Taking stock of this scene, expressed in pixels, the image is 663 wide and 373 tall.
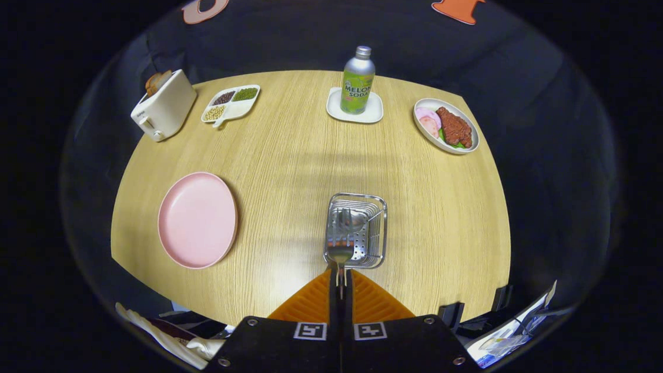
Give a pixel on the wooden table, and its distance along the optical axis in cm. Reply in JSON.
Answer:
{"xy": [290, 151], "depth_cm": 37.3}

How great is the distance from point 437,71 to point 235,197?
0.761 m

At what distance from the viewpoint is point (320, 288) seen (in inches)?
4.22

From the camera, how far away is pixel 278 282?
0.862ft

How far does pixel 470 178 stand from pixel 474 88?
51.4 centimetres

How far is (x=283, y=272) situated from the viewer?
271 mm

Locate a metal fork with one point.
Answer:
(340, 251)

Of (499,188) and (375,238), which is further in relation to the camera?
(499,188)

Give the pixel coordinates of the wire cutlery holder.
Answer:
(375, 233)

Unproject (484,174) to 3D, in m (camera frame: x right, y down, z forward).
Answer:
(0.370, -0.038, 0.359)

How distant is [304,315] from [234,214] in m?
0.256

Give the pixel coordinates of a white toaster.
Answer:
[163,105]

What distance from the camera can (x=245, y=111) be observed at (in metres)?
0.409

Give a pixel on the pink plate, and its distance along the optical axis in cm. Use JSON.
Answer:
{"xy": [198, 218], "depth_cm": 30.0}

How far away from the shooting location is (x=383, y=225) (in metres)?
0.296

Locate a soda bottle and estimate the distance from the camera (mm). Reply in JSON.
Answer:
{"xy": [358, 80], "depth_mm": 305}

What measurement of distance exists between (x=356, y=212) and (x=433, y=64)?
2.117ft

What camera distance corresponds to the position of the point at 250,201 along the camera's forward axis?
325mm

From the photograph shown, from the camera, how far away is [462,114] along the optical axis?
403 mm

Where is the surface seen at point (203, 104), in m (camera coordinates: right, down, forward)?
(-0.401, -0.298, 0.449)

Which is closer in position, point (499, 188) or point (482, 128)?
point (499, 188)

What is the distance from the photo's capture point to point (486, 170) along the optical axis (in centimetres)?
36.5

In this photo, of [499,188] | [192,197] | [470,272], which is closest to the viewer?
[470,272]
